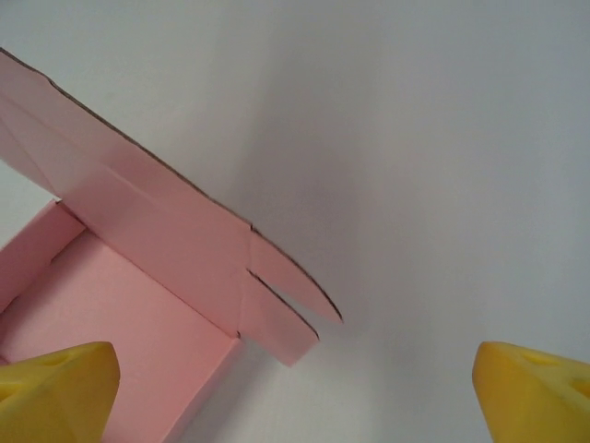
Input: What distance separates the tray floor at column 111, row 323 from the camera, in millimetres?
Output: 242 millimetres from the camera.
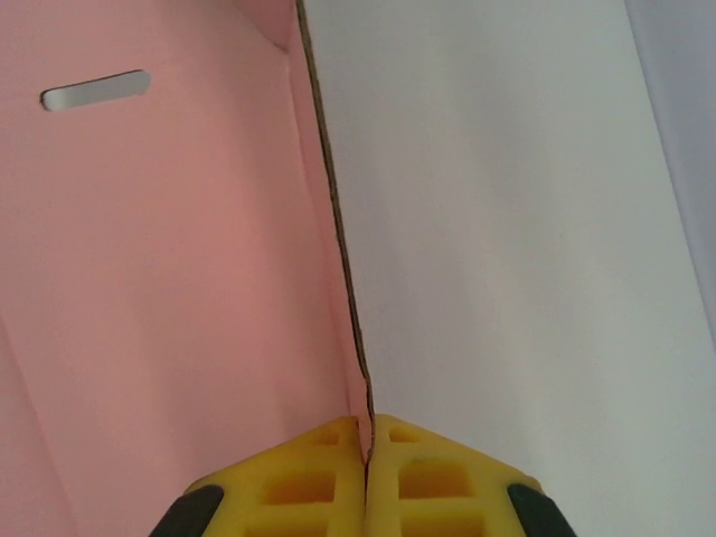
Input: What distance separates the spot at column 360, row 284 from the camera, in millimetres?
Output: 217 millimetres from the camera.
